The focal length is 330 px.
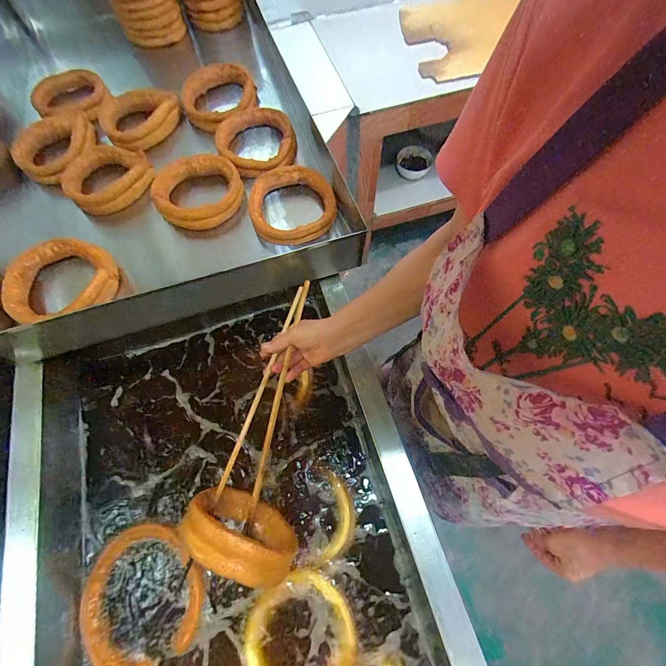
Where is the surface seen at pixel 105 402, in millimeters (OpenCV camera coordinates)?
(-429, 131, 620)

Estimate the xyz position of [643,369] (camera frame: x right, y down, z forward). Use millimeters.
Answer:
(166, 19, 175)

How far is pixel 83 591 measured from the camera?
0.505 metres

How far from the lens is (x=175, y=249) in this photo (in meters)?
0.728

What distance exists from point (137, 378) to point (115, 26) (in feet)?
4.511

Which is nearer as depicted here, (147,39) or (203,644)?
(203,644)

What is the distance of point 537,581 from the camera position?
116.2 centimetres

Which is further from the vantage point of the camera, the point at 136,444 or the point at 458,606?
the point at 136,444

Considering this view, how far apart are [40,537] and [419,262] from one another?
2.306ft

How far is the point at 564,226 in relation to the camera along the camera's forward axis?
0.187m

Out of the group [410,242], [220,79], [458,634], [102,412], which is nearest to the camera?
[458,634]

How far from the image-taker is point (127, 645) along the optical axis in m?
0.478

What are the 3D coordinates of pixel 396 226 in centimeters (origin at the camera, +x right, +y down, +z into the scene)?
(27.1, -45.7, 140.6)

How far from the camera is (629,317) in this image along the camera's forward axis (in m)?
0.172

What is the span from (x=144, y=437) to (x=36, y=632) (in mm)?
275

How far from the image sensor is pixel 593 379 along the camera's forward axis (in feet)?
0.659

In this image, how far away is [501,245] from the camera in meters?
0.234

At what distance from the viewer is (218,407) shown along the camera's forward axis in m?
0.607

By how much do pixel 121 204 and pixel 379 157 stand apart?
2.552 ft

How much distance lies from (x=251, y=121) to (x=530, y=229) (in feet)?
2.435

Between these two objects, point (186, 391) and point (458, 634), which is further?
point (186, 391)

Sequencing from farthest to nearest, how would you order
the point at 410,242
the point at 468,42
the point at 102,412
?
the point at 410,242, the point at 468,42, the point at 102,412

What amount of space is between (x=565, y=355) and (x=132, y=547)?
2.139ft
